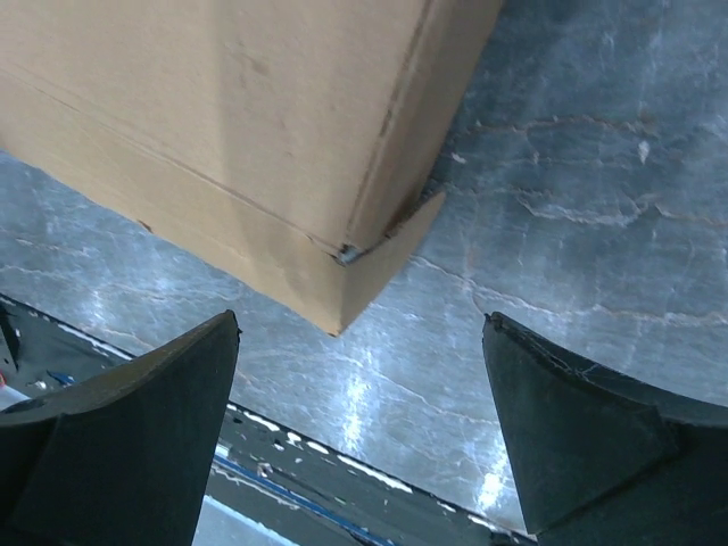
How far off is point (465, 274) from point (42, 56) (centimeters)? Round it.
17
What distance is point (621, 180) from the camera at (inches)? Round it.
6
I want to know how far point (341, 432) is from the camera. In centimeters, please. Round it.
26
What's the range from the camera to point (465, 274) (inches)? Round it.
7
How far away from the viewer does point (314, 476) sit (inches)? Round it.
11
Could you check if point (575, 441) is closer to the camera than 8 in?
Yes
